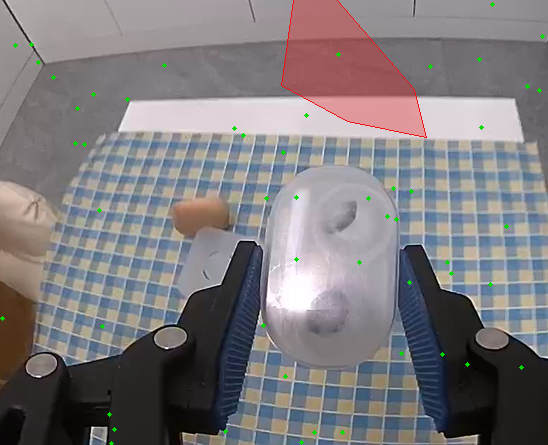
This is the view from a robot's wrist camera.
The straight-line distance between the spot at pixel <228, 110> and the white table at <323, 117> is 13 centimetres.
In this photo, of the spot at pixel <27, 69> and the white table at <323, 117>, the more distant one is the spot at pixel <27, 69>.
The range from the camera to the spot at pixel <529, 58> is 106 centimetres.
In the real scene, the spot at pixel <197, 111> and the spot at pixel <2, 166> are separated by 108 centimetres, point to point.
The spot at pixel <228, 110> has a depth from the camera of 57 centimetres.
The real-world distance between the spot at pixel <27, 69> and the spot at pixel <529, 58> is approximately 173 centimetres.
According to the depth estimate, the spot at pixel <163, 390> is 7 centimetres from the camera.
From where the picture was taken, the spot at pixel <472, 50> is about 111 centimetres away.
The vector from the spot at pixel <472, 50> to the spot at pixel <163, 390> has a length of 130 centimetres.
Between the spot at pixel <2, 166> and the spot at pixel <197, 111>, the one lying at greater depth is the spot at pixel <2, 166>.
